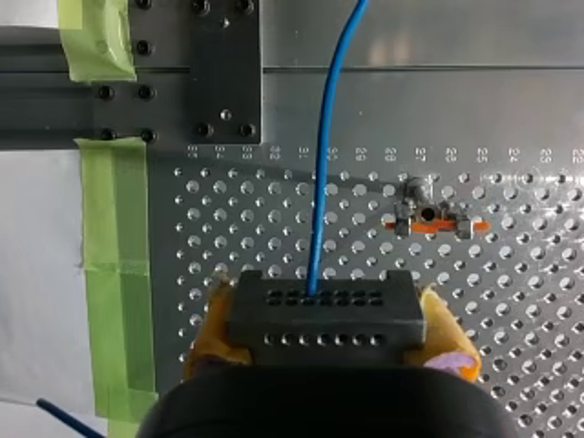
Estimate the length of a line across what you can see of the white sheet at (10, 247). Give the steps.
Actual size ≈ 19.4 cm
Opposite edges: (10, 152), (10, 395)
Apparent size = 395 - 152 = 243 px
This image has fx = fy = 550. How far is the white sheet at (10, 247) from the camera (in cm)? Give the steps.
Distance = focal length × actual size / apparent size = 550 × 19.4 / 243 = 43.9 cm
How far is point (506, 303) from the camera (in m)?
0.378
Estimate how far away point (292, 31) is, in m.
0.367
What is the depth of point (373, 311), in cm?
11.7
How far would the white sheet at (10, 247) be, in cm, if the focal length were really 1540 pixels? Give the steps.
Distance = focal length × actual size / apparent size = 1540 × 19.4 / 243 = 122.9 cm
